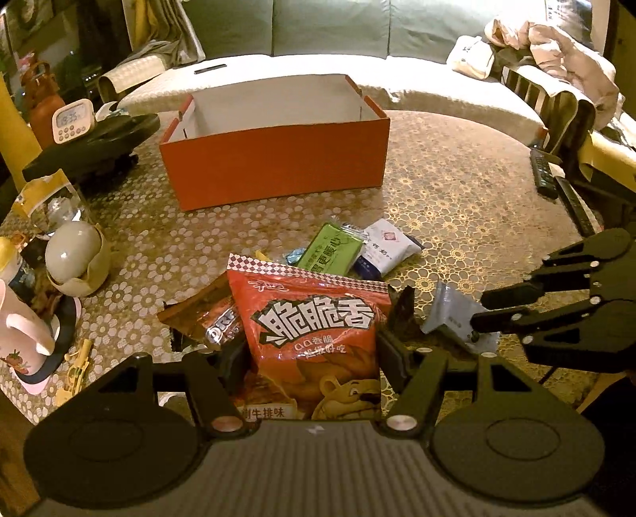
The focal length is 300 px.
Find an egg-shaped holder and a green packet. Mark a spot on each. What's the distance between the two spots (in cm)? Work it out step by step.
Egg-shaped holder: at (74, 255), depth ≈ 25.6 cm
Green packet: at (330, 249), depth ≈ 29.1 cm
Difference in the image plane ≈ 28.7 cm
Depth difference = 29.1 - 25.6 = 3.5 cm
Distance = √(difference in the image plane² + depth difference²) = √(28.7² + 3.5²) = 28.9 cm
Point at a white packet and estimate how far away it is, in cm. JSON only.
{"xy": [392, 243], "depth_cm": 31.4}
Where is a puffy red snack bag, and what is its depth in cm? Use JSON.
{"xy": [314, 318], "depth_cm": 14.0}
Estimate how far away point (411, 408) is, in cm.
6.5
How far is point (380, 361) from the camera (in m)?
0.129
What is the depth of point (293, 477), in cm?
4.5
